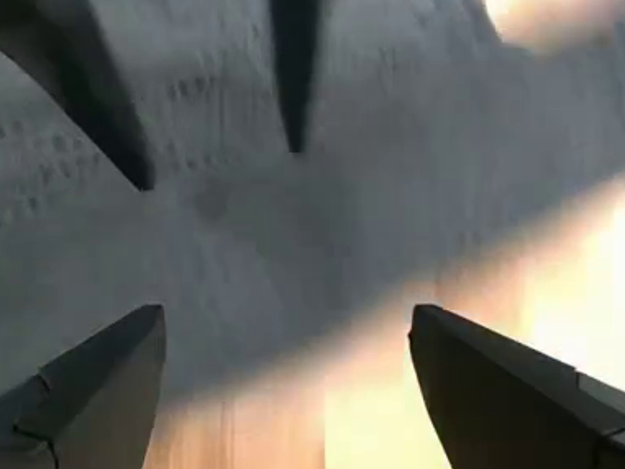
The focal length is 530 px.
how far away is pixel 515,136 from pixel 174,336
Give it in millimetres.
169 mm or so.
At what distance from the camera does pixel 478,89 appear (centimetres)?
Roughly 24.4 cm.
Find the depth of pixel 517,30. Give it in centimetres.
Estimated at 26.4 cm.
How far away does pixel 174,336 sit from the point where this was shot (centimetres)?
Somewhere near 17.2 cm.
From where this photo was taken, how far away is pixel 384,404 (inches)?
About 7.3 in.
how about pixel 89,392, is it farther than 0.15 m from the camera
No.
